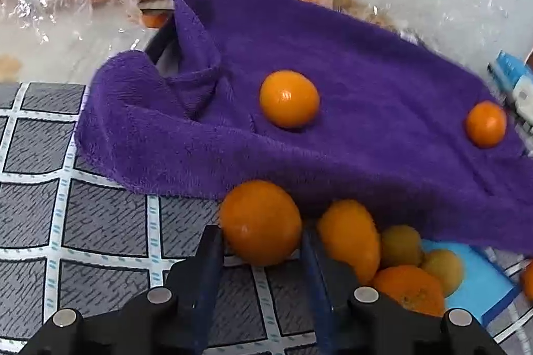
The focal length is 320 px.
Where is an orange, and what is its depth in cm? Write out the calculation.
Pixel: (259, 216)
Edge pixels: (238, 185), (284, 259)
Size in pixels = sqrt((284 - 238)^2 + (259 - 185)^2) = 87 px
True size: about 3.3 cm
Depth = focal length * true size / size in pixels = 320 * 3.3 / 87 = 12.1 cm
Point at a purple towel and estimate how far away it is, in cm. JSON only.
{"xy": [385, 141], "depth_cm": 21.1}
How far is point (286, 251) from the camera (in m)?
0.113
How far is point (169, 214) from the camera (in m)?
0.137
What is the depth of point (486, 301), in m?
0.147
